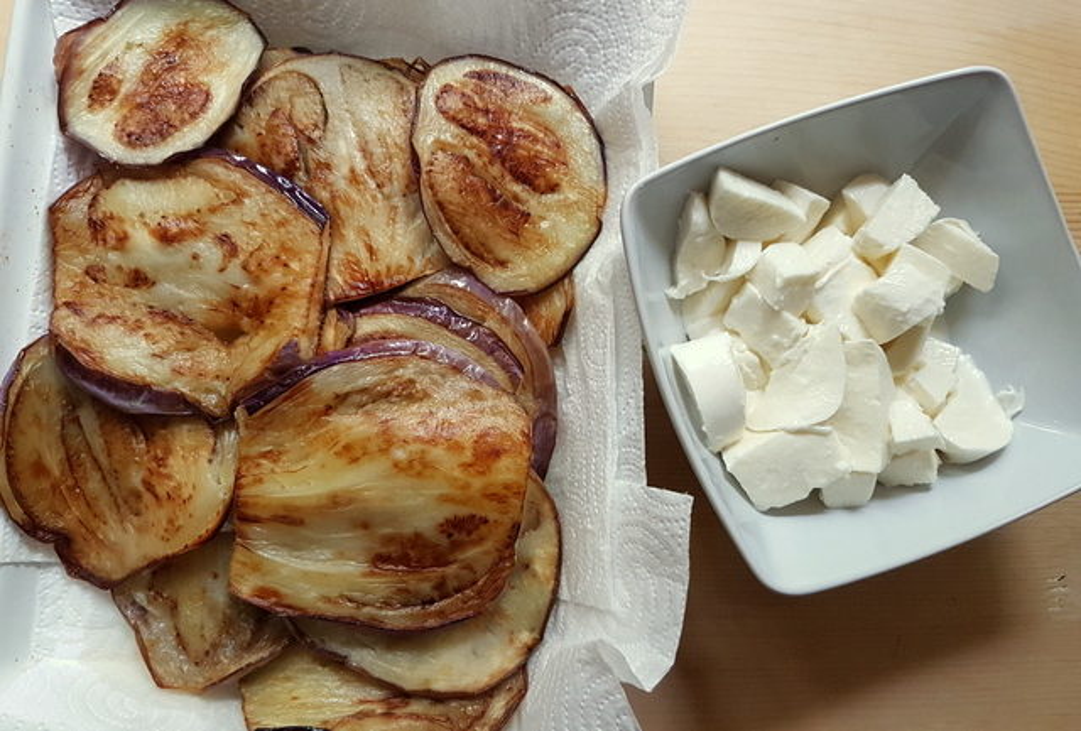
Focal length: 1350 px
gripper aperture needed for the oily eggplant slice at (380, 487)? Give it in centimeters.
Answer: 9.2 cm
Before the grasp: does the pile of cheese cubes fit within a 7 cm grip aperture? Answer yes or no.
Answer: No
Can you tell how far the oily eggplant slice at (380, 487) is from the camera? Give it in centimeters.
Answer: 42.1 cm
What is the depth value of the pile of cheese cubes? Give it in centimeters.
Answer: 43.9 cm
